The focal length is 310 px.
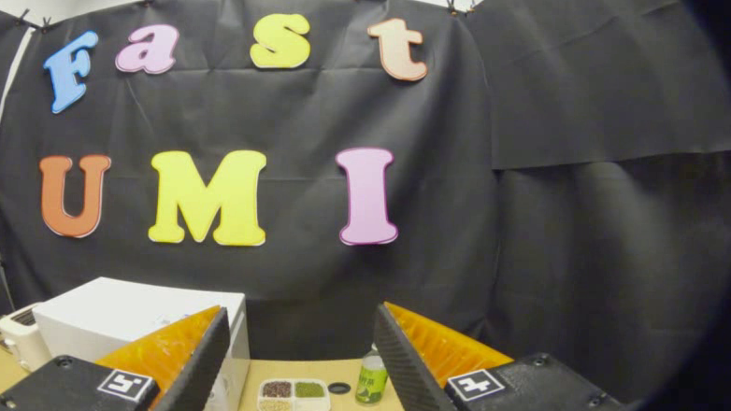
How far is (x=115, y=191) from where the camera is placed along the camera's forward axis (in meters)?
0.662

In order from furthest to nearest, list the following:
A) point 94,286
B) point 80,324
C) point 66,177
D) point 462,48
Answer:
point 462,48 → point 66,177 → point 94,286 → point 80,324

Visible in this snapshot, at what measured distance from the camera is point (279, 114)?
2.751ft

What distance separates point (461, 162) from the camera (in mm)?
940

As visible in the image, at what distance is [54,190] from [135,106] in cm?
45.4

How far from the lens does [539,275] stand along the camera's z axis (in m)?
0.761

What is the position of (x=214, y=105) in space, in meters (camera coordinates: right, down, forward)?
(-0.454, -0.357, 0.788)

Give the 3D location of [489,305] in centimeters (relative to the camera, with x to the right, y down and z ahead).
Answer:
(47.3, 40.8, 97.2)

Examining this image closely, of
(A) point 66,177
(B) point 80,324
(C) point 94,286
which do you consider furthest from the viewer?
(A) point 66,177

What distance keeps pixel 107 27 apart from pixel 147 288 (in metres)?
1.089

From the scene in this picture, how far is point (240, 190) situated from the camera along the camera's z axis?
828 millimetres

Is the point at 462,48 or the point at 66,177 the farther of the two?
the point at 462,48

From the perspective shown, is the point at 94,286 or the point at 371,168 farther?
the point at 371,168

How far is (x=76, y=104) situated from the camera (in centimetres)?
59.1

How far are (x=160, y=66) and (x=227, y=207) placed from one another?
59.7cm

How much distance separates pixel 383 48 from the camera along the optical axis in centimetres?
89.4

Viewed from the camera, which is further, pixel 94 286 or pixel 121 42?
pixel 121 42

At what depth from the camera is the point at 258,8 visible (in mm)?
797

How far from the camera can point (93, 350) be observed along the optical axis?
0.305 meters

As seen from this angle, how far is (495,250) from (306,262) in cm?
64.0

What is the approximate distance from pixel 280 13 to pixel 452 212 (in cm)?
97.1

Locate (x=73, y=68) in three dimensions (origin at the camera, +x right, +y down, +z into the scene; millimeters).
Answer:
(-1015, -578, 562)

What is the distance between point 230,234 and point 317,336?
0.466 meters
